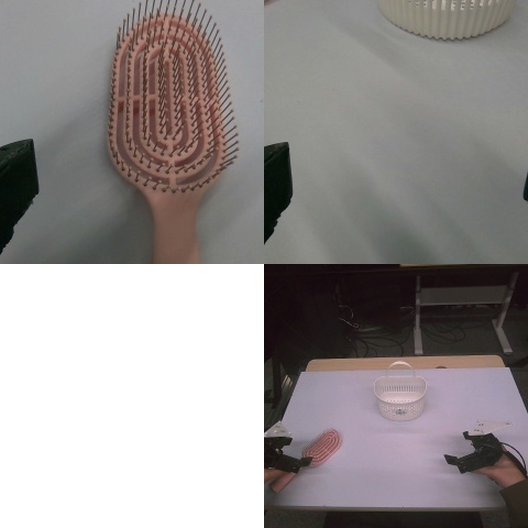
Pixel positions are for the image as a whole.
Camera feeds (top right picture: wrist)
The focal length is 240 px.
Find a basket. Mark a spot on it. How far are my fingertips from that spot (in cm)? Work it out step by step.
Where the fingertips would meet: pixel (402, 146), depth ≈ 11.2 cm
Basket: pixel (448, 18), depth ≈ 20.9 cm
Ahead = object depth − fingertip depth = 20.9 − 11.2 = 9.7 cm
Right of the fingertips ≈ 4.8 cm
Down from the fingertips ≈ -10.6 cm
Straight-line distance = √(ahead² + right² + down²) = √(9.7² + 4.8² + (-10.6)²) = 15.1 cm
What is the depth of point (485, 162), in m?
0.156
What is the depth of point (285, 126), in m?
0.193
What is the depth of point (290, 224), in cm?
14.8
